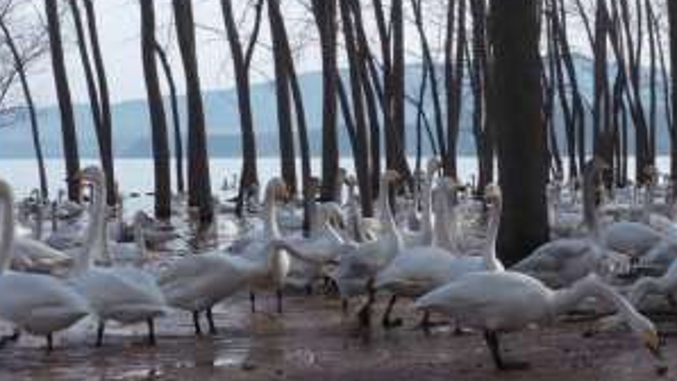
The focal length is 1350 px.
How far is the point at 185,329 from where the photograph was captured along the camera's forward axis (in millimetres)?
11045

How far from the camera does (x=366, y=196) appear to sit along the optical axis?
22205mm

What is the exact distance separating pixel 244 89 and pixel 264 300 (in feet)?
54.8

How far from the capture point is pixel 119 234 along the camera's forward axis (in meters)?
22.0

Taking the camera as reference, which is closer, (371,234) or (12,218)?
(12,218)

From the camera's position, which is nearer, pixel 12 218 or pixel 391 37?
pixel 12 218

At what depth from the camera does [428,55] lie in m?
31.8

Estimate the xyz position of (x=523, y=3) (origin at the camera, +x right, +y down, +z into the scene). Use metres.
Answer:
(1.61, -1.63, 11.68)

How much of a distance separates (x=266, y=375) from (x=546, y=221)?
4998mm

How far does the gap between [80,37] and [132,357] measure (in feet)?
72.2

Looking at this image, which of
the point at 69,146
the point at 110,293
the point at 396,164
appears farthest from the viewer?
the point at 69,146

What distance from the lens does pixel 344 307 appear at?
38.4 ft

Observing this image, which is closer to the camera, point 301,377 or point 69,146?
point 301,377

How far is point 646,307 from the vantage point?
1070 centimetres

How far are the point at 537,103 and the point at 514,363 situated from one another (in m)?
4.18

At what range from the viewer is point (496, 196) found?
11.2 metres

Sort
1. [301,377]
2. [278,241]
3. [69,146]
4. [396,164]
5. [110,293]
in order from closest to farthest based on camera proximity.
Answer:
[301,377] < [110,293] < [278,241] < [396,164] < [69,146]

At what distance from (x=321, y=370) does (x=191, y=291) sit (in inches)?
95.4

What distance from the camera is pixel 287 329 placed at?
35.4 feet

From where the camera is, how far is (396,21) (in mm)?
25444

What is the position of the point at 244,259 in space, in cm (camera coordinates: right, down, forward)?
(-77, 57, 1121)

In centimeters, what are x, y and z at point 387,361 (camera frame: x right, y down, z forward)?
(31, 110, 863)

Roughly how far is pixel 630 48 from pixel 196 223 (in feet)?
43.6
